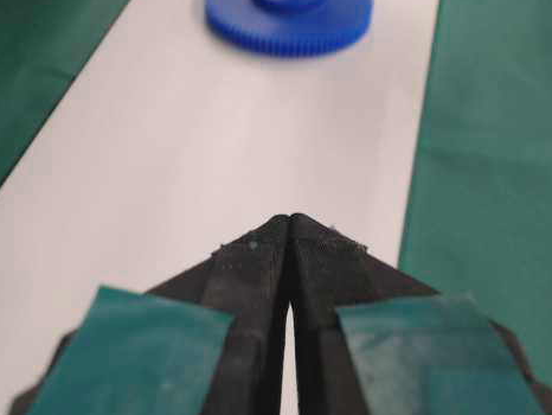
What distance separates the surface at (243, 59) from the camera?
505 mm

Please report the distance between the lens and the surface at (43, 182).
413 mm

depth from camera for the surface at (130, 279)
367 mm

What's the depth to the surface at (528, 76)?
515 mm

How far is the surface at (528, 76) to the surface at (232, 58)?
202 mm

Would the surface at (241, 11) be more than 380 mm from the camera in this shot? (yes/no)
yes

